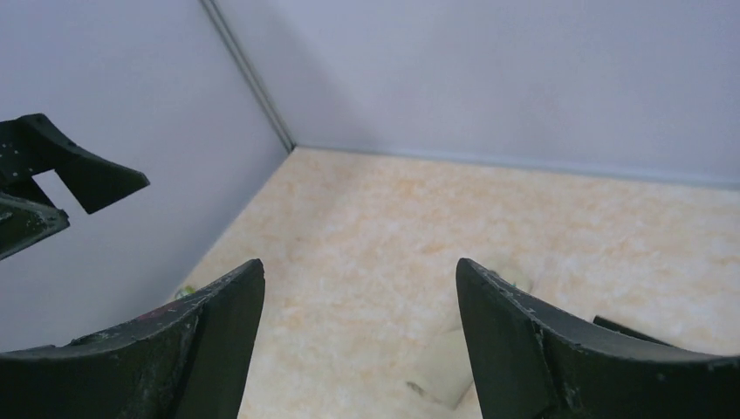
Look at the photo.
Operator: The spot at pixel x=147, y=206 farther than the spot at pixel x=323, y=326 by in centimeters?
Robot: 16.0 centimetres
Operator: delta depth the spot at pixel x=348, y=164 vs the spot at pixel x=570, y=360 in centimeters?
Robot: 97.2 centimetres
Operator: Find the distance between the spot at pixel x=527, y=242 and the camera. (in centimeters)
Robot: 70.7 centimetres
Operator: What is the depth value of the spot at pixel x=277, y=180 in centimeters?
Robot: 108.9 centimetres
